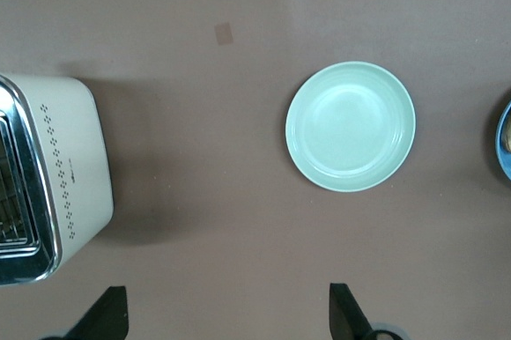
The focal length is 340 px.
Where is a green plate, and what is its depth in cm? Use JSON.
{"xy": [351, 126], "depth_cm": 53.8}
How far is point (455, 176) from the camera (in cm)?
56.2
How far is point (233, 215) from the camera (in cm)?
57.6
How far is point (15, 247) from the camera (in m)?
0.392
